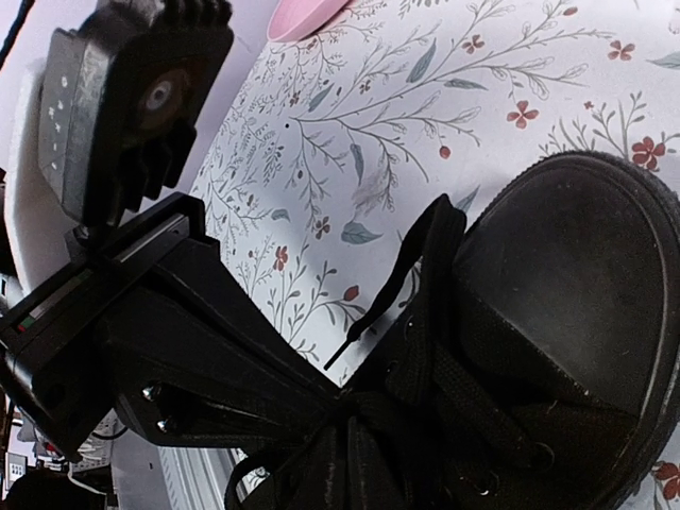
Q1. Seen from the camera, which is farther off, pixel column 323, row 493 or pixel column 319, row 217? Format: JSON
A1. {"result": "pixel column 319, row 217"}

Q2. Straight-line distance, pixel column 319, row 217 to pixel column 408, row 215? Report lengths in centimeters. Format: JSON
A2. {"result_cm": 7.4}

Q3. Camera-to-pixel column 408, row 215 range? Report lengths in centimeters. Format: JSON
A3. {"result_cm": 17.1}

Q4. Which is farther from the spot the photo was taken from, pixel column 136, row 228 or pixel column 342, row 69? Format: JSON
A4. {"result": "pixel column 342, row 69"}

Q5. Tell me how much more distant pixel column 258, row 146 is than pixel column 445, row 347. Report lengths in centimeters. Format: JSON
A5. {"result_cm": 26.7}

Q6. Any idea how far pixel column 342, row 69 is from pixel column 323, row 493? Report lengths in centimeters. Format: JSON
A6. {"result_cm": 28.4}

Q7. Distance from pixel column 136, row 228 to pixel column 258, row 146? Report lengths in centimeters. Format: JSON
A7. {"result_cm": 26.0}

